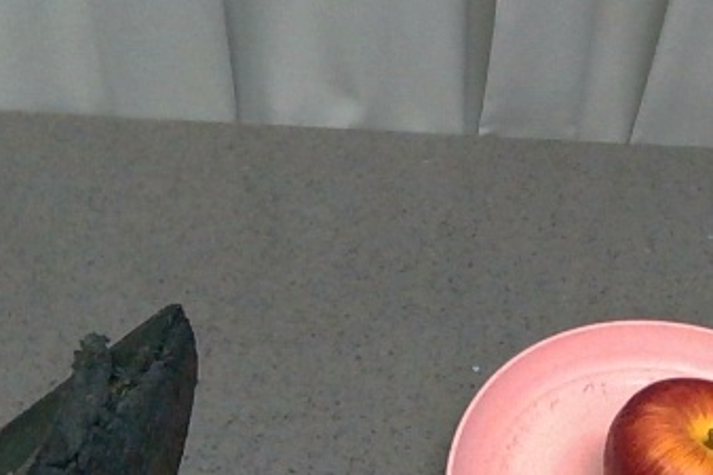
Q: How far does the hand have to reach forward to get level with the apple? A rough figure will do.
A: 16 cm.
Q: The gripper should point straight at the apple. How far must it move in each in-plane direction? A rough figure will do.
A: Right 9 cm, down 20 cm.
